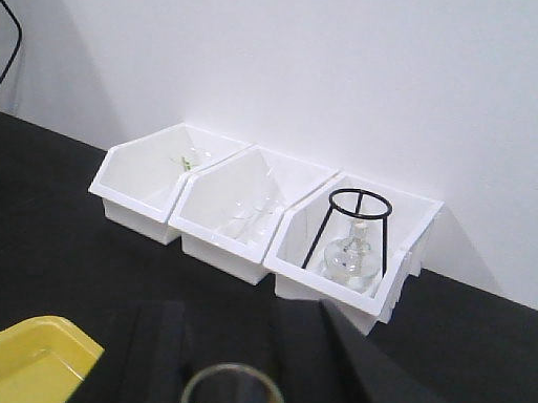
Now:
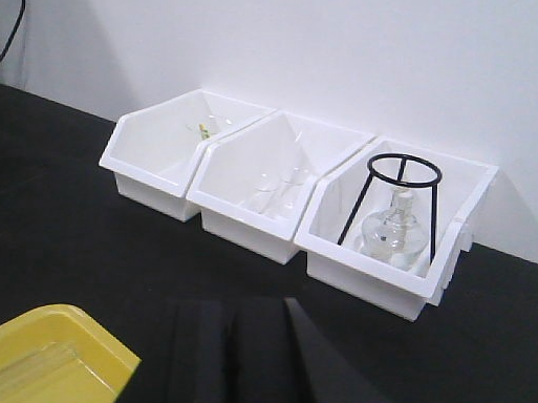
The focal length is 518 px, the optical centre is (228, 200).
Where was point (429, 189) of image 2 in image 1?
[380, 221]
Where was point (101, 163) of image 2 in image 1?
[90, 189]
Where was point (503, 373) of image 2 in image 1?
[440, 382]
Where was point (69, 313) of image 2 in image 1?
[59, 323]
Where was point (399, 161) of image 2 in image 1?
[356, 195]
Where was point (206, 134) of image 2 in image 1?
[187, 166]
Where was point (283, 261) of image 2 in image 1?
[254, 282]
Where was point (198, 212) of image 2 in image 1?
[179, 236]
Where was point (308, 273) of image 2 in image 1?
[276, 293]
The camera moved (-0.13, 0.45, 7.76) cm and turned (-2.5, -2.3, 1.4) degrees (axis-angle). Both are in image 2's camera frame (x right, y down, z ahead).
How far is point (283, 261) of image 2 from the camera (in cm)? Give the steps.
Same point in image 1: (254, 282)
Lens distortion: small
With the camera's turn undone = (254, 282) rotated by (2.5, 2.3, -1.4) degrees = (276, 258)
Shift in x = 276 − 283 = -7 px, too small to triangulate
Estimated depth ≈ 63.7 cm
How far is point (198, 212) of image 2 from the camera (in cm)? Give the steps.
Same point in image 1: (179, 236)
Lens distortion: small
With the camera's turn undone = (179, 236) rotated by (2.5, 2.3, -1.4) degrees = (201, 214)
Shift in x = 201 − 198 = 3 px, too small to triangulate
Estimated depth ≈ 73.4 cm
